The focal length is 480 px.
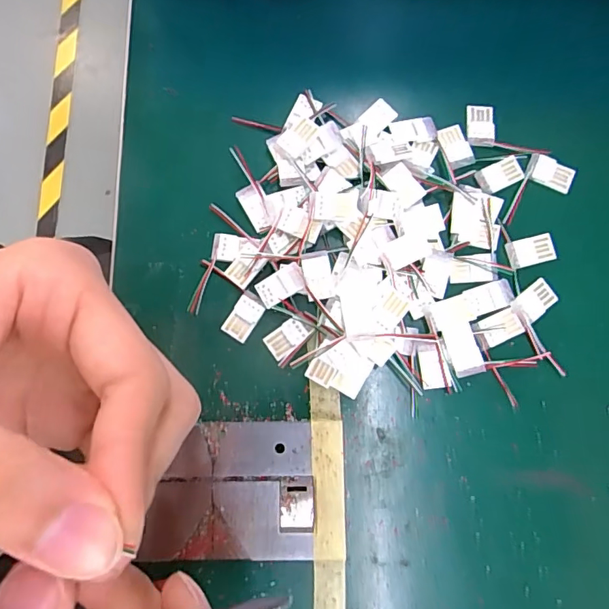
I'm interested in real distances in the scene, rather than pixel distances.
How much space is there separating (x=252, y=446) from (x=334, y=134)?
0.439 ft

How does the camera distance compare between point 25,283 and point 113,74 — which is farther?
point 113,74

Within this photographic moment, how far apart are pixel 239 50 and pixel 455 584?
0.808 feet

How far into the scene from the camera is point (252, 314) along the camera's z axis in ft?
0.658

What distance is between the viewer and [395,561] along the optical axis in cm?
18.4

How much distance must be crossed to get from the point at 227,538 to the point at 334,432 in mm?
56

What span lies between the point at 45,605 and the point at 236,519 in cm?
7.7

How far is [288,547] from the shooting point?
177 millimetres

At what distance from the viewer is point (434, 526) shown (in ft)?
0.610

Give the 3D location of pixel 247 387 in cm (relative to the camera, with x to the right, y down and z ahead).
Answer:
(-2.3, 3.4, 19.8)

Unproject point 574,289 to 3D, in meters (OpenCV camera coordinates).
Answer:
(0.115, -0.007, 0.206)

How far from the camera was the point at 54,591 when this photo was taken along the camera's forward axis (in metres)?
0.113

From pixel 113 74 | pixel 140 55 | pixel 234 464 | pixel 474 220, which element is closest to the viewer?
pixel 234 464

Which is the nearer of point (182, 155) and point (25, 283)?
point (25, 283)

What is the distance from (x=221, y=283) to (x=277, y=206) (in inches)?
1.59

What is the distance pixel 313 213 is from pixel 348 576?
14.3 centimetres

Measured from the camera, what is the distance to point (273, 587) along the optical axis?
0.602 feet

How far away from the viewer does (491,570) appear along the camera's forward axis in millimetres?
183

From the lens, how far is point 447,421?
194 millimetres

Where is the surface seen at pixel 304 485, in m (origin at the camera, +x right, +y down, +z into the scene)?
(0.000, 0.070, 0.186)

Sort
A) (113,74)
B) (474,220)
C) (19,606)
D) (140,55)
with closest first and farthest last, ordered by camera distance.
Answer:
(19,606)
(474,220)
(140,55)
(113,74)

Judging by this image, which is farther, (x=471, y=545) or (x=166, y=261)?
(x=166, y=261)

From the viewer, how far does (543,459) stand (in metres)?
0.190
